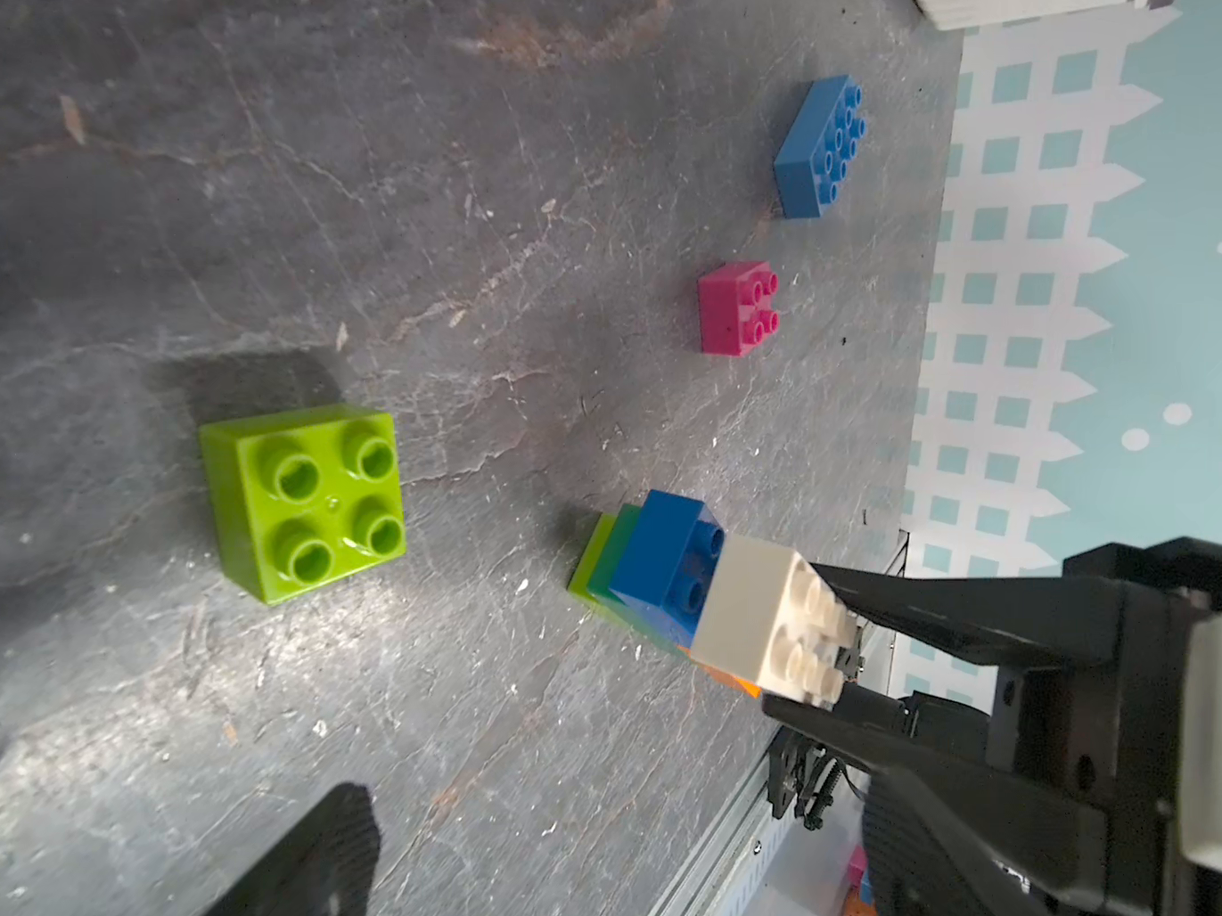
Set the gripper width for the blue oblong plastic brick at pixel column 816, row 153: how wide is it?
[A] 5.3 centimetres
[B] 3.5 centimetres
B
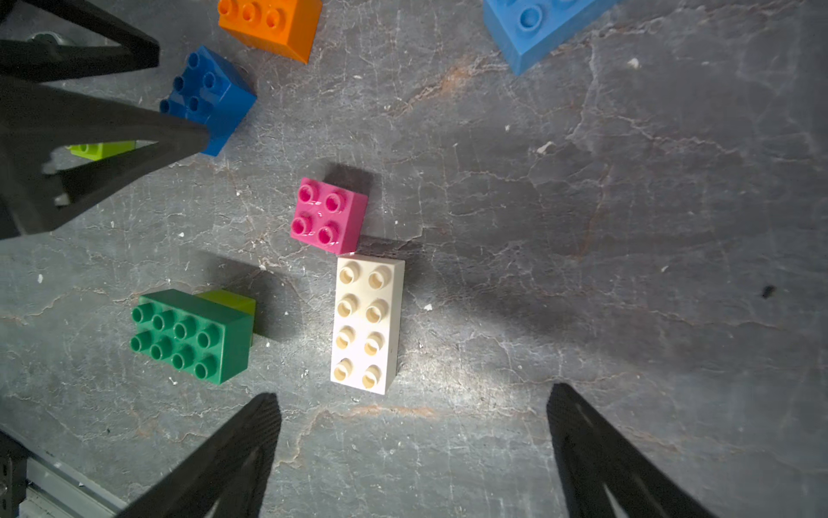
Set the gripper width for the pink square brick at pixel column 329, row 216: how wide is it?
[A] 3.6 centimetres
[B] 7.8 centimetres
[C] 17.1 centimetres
A
